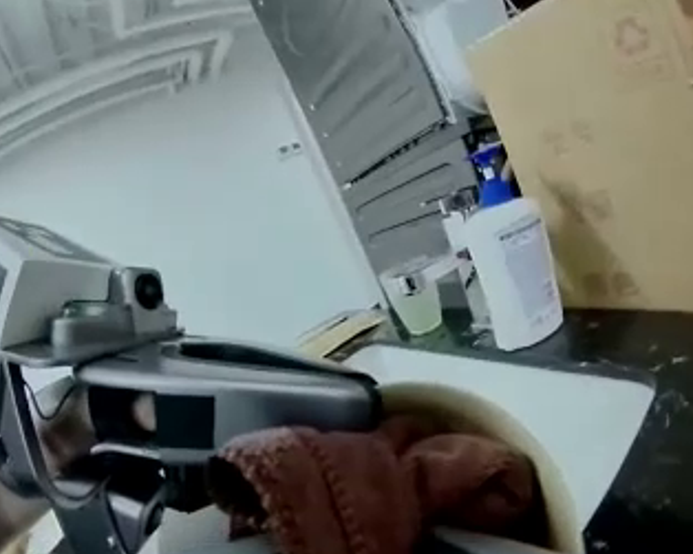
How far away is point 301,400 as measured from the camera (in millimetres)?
105

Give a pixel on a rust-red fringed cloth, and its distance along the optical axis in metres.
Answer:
[343, 530], 0.069 metres

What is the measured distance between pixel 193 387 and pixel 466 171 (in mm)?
720

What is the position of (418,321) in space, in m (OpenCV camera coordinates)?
(0.106, 0.063, 0.485)

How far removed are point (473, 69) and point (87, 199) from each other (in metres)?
2.442

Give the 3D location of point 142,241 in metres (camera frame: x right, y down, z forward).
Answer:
(-1.341, -0.279, 2.093)

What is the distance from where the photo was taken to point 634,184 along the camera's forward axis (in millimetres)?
262

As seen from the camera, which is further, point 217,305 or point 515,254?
point 217,305

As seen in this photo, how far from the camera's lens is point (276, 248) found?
252.3 centimetres

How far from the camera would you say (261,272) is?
244.4 centimetres

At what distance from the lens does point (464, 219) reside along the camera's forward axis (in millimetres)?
372

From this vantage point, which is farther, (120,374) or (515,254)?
(515,254)

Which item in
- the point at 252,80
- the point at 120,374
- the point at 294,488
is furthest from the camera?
the point at 252,80

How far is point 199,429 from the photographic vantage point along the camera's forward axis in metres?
0.099

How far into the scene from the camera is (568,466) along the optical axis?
0.558 ft

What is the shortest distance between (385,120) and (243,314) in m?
1.851

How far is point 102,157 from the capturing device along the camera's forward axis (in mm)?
2020

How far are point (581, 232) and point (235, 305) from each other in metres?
2.273
